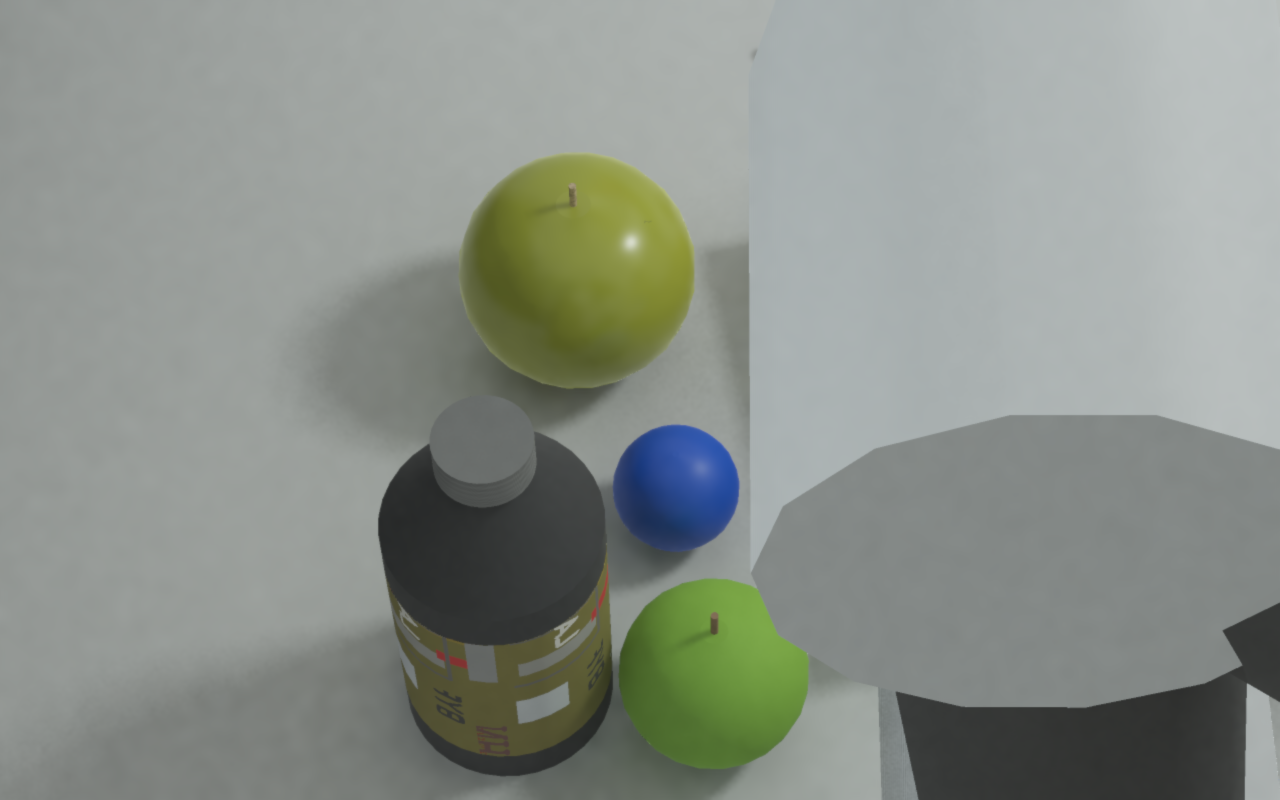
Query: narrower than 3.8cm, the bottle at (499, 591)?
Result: no
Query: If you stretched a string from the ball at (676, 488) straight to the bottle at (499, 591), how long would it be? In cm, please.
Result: roughly 11.9cm
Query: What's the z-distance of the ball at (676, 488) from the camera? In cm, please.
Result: roughly 90.4cm
